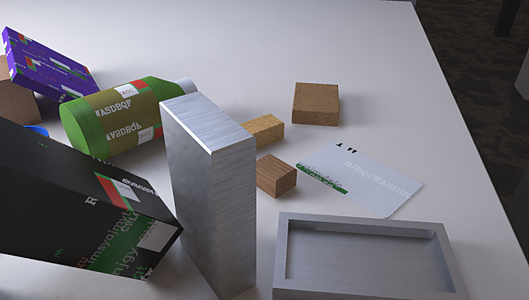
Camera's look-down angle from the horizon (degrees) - 35 degrees
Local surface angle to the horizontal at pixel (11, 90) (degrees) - 90 degrees
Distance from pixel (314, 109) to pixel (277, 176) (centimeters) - 11 cm
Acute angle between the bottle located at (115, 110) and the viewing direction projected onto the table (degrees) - 47 degrees
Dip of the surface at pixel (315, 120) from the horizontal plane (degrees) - 90 degrees
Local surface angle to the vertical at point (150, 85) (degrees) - 74 degrees
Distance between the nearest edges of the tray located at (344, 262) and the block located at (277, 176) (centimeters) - 3 cm
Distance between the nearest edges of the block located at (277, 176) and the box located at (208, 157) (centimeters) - 5 cm
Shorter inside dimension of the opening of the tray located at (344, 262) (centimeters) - 5 cm
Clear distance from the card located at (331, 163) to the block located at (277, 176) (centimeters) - 2 cm
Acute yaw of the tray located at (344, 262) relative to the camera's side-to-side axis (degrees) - 5 degrees
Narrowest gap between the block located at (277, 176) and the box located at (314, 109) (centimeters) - 7 cm
